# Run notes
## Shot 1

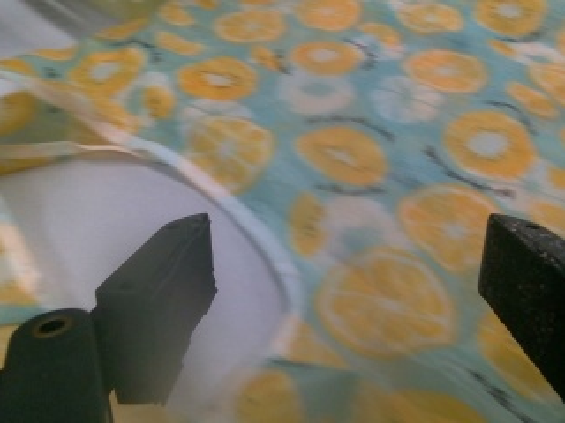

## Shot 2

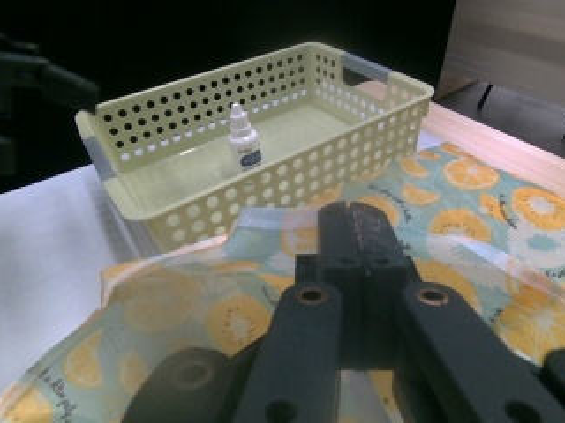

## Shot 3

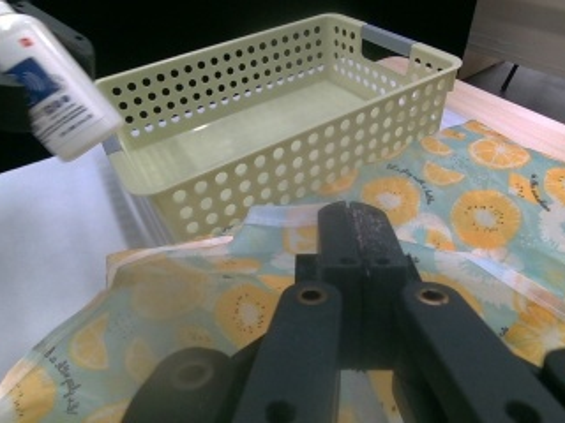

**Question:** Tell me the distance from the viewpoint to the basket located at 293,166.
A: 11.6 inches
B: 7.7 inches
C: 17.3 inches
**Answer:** A: 11.6 inches

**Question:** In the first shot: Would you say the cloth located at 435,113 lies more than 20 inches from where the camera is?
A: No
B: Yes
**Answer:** A: No

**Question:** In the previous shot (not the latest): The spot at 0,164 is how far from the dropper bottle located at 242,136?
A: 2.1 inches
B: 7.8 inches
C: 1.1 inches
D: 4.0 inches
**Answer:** B: 7.8 inches

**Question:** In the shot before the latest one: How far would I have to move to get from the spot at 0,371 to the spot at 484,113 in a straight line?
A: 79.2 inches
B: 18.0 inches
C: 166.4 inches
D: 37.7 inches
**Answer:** A: 79.2 inches

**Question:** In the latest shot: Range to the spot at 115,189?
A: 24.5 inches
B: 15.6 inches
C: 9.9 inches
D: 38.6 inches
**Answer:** B: 15.6 inches

